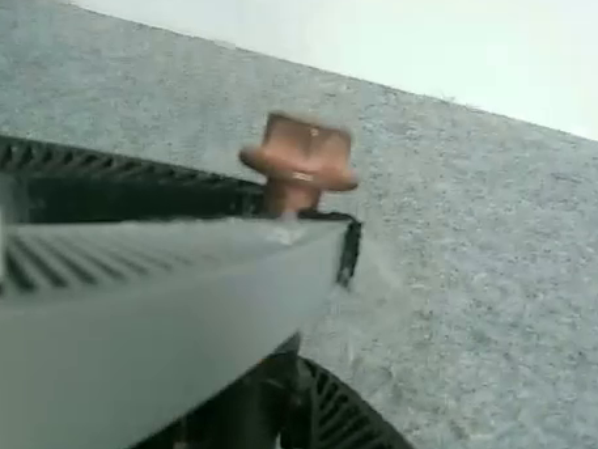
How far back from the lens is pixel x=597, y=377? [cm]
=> Close to 24.6 cm.
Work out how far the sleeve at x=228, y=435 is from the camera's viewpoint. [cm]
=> Somewhere near 11.4 cm.
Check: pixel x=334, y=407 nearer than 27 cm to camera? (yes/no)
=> Yes.
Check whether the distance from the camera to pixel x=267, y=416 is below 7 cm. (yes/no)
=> No.
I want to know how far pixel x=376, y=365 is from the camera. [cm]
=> It's roughly 24.6 cm from the lens.
